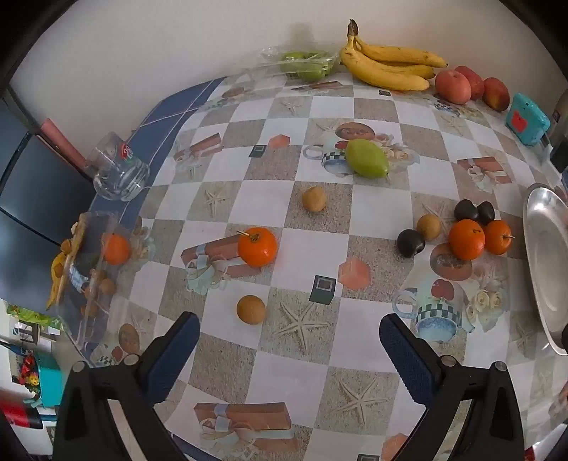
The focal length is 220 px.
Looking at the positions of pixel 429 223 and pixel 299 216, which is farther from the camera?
pixel 299 216

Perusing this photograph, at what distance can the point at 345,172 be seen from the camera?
0.762ft

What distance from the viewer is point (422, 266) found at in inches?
6.96

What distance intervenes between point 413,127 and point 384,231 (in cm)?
18.0

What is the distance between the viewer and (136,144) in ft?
1.31

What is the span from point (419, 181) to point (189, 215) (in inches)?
11.19

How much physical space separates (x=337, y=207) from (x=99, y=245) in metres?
0.28

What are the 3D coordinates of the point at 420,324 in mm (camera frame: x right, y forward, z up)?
(117, 158, -66)

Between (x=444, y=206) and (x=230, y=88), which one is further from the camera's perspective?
(x=230, y=88)

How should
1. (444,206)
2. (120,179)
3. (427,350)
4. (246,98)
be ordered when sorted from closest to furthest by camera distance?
(427,350) → (444,206) → (120,179) → (246,98)

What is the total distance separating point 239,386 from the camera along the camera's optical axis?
6.78 inches

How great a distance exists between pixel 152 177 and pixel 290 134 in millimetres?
250

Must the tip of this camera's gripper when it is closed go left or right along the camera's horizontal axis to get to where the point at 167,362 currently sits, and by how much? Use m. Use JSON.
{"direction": "left", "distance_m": 0.048}

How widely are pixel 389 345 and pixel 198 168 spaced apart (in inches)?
12.51

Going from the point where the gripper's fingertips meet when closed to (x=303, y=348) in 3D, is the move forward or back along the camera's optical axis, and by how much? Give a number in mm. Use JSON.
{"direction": "forward", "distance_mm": 46}

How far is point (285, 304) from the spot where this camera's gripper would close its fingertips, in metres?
0.07

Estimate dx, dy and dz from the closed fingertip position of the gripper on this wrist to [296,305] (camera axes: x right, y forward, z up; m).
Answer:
(0.009, 0.060, -0.016)

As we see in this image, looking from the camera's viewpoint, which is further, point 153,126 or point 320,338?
point 153,126

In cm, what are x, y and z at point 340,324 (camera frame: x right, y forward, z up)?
(4.6, 17.6, -6.5)

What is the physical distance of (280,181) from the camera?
24.6cm

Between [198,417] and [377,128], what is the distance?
15.97 inches

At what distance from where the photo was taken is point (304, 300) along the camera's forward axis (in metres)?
0.19

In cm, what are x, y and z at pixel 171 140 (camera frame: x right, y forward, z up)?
(-23.0, 34.9, 21.6)

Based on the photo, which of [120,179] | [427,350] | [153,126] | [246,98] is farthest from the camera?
[153,126]

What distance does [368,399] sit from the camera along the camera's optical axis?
14.6 cm

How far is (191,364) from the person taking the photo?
189 millimetres

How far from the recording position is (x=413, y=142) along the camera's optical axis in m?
0.23
